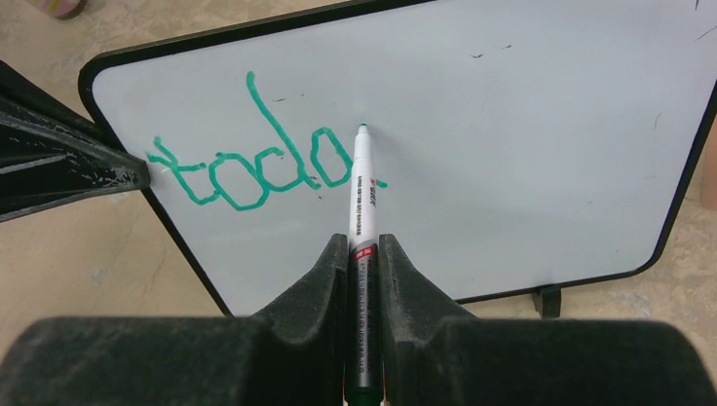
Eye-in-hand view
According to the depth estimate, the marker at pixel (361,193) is 161 mm from the camera.
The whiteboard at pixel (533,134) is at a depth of 211 mm.
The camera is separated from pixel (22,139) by 188 mm.
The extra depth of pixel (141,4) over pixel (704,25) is 255 mm.
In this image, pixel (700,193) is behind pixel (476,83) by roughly 125 mm.
